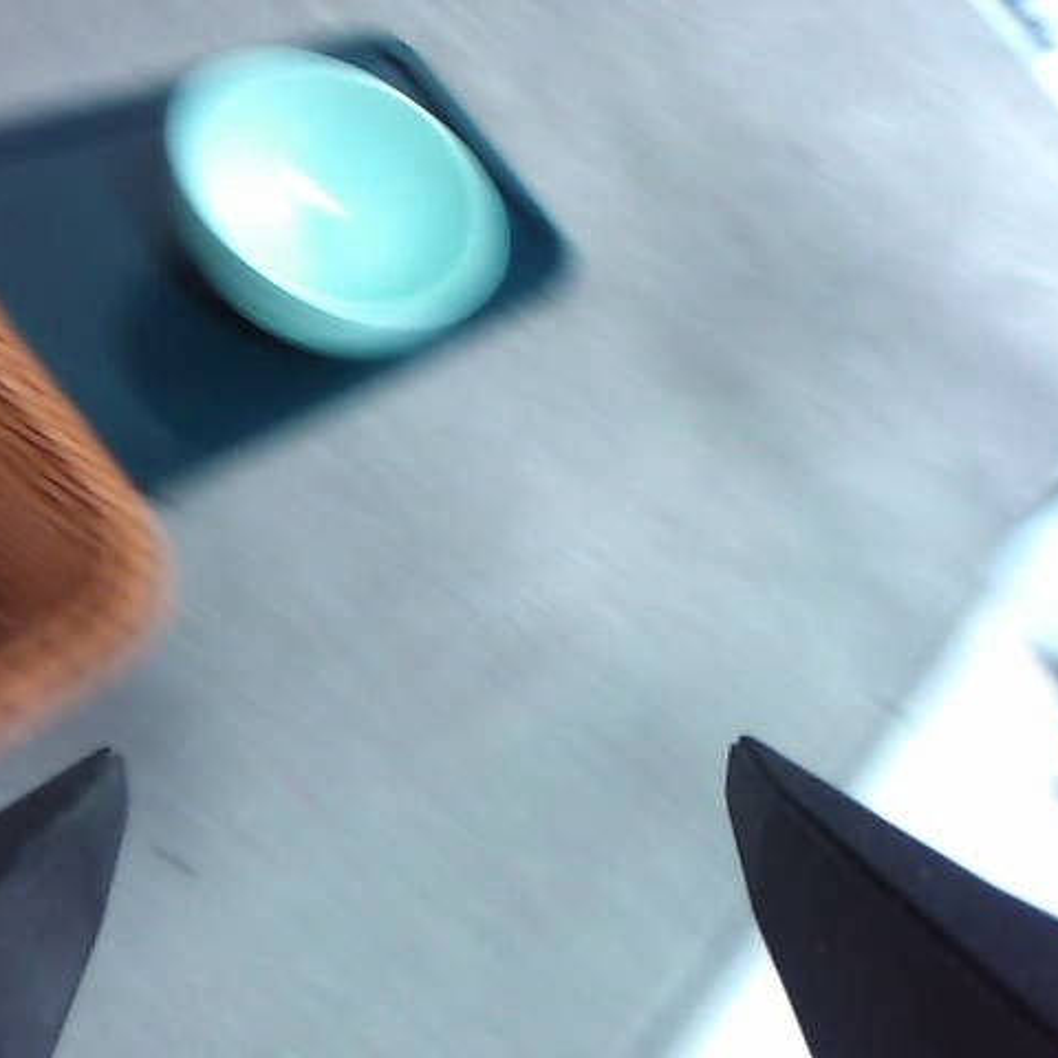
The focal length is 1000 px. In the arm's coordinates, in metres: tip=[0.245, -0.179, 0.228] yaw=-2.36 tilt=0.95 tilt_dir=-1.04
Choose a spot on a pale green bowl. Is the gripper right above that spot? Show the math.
Pale green bowl: pixel (338, 214)
Where the gripper would land: (195, 988)
Error right in the image ~ 0.020 m
Error up in the image ~ 0.301 m
Image right, in the arm's axes = (cos(yaw), sin(yaw)) = (cos(-2.36), sin(-2.36)) = (-0.710, -0.704)
Image up, in the arm's axes = (-sin(yaw), cos(yaw)) = (0.704, -0.710)
Move = error right * image right + error up * image up = 0.020 * (-0.710, -0.704) + 0.301 * (0.704, -0.710) = (0.198, -0.228) m
Goal = tip + move = (0.245, -0.179) + (0.198, -0.228) = (0.443, -0.407) m
Distance to move = sqrt(0.198**2 + (-0.228)**2) = 0.302 m
Lined up (within 0.02 m)? 0.302 >= 0.02, so no
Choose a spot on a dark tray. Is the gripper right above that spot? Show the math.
Dark tray: pixel (54, 203)
Where the gripper would land: (195, 988)
Error right in the image ~ -0.089 m
Error up in the image ~ 0.266 m
Image right, in the arm's axes = (cos(yaw), sin(yaw)) = (cos(-2.36), sin(-2.36)) = (-0.710, -0.704)
Image up, in the arm's axes = (-sin(yaw), cos(yaw)) = (0.704, -0.710)
Move = error right * image right + error up * image up = -0.089 * (-0.710, -0.704) + 0.266 * (0.704, -0.710) = (0.250, -0.126) m
Goal = tip + move = (0.245, -0.179) + (0.250, -0.126) = (0.495, -0.305) m
Distance to move = sqrt(0.250**2 + (-0.126)**2) = 0.280 m
Lined up (within 0.02 m)? 0.280 >= 0.02, so no
